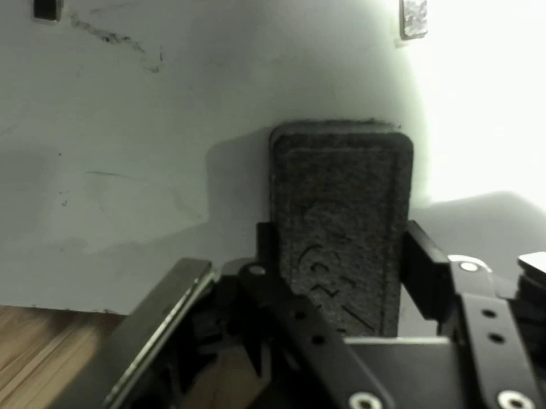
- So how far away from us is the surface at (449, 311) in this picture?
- I'd say 11.4 cm.
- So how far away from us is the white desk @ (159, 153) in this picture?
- I'd say 17.5 cm.
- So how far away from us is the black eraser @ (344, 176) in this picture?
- I'd say 13.9 cm.
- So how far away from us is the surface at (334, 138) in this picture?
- I'd say 13.7 cm.
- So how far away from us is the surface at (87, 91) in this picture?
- I'd say 17.2 cm.
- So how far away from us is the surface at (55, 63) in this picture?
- I'd say 17.0 cm.
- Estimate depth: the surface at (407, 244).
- The depth is 15.3 cm.
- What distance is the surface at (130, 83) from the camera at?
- 16.9 cm from the camera.
